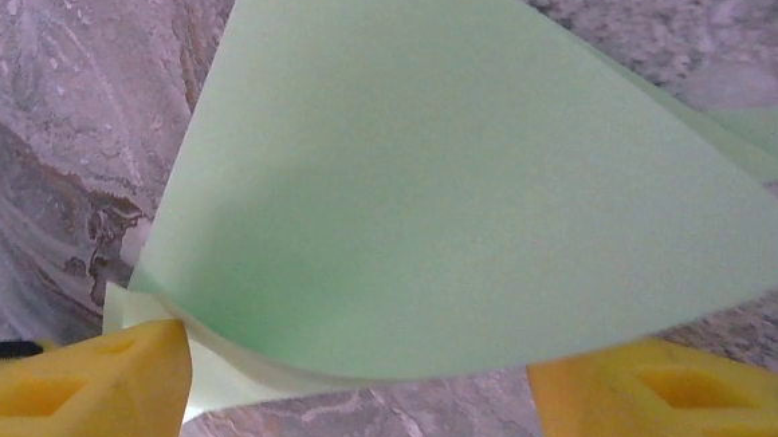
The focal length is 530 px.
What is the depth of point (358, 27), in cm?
8.5
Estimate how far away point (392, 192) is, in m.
0.090
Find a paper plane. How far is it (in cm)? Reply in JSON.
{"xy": [462, 184], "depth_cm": 8.5}
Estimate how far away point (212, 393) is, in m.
0.112
